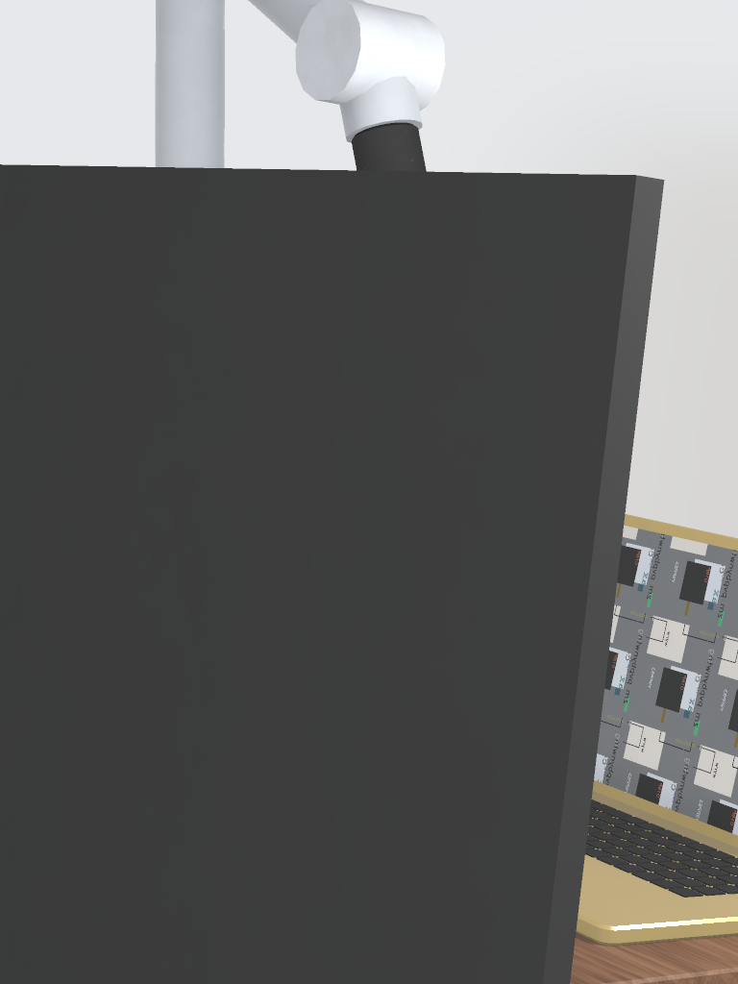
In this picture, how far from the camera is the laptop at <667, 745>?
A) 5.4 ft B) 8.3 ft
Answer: A
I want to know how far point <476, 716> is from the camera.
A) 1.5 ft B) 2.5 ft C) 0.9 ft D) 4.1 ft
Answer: D
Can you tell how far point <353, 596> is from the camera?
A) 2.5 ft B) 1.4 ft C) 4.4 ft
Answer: C
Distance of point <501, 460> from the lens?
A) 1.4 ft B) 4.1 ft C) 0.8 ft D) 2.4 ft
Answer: B
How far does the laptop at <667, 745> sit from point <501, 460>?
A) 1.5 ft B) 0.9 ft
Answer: A
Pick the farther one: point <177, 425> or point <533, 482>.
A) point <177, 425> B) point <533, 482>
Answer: A
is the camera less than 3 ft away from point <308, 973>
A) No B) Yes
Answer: A
